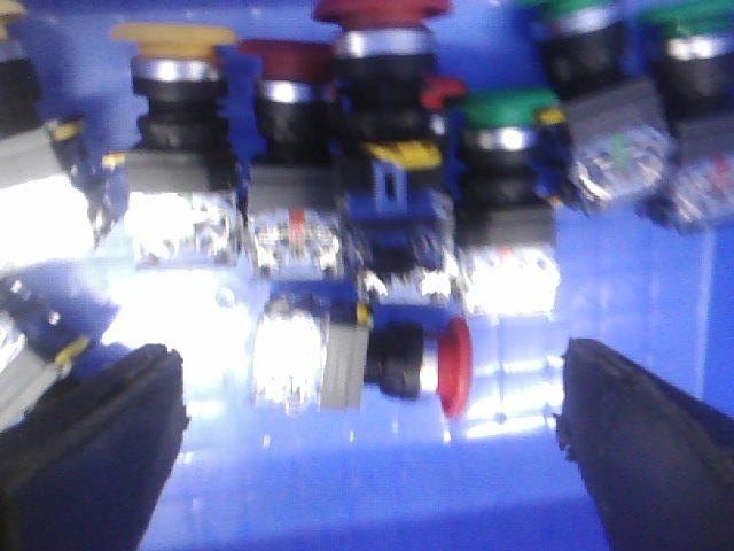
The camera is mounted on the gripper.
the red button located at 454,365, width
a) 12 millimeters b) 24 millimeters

a

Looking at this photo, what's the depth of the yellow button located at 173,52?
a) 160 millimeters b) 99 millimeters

a

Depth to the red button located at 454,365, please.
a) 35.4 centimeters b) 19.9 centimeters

b

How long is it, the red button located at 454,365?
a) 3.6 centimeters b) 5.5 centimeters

a

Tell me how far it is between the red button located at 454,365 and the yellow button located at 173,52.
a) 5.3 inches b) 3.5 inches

a

